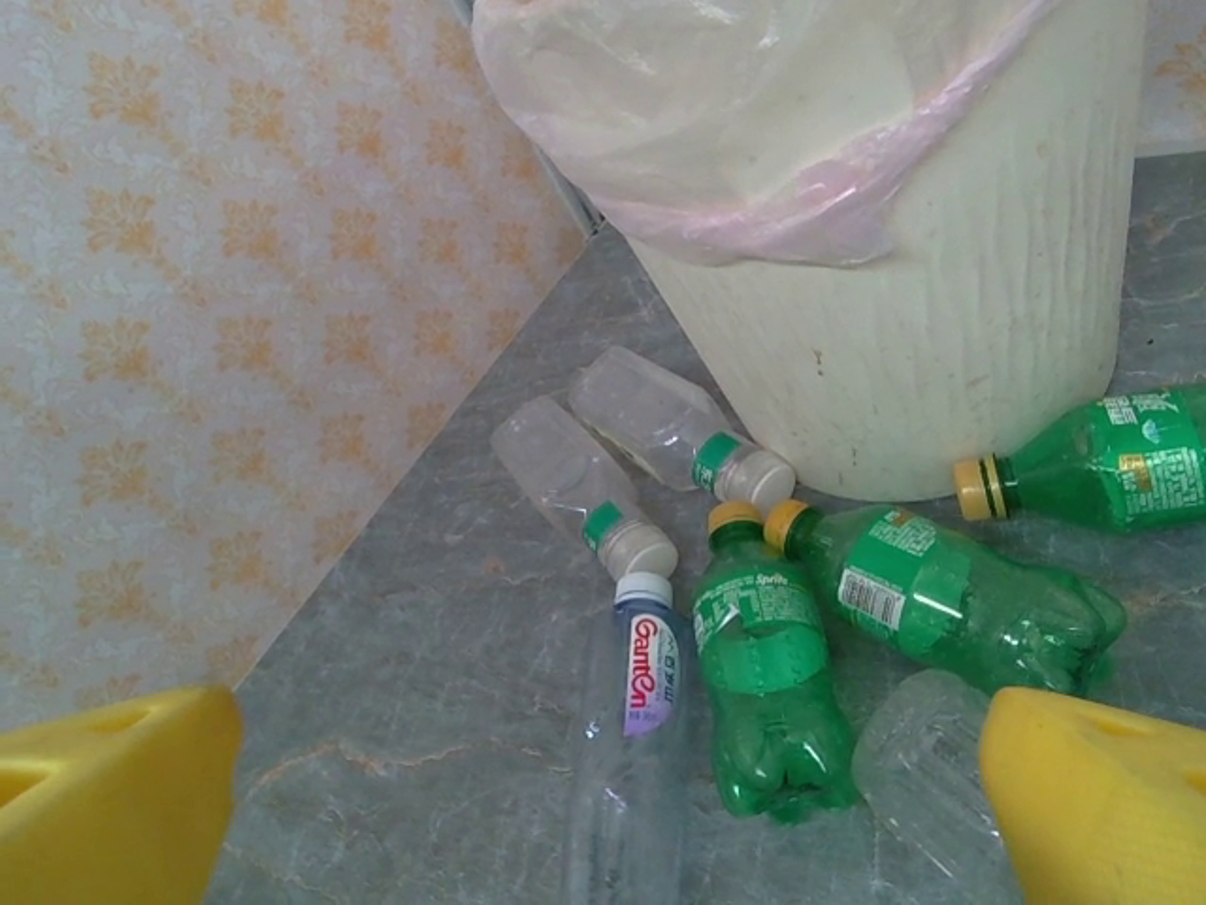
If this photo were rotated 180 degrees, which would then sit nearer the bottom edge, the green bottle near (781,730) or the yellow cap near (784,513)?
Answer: the yellow cap
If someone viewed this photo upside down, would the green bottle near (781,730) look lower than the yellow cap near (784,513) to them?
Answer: no
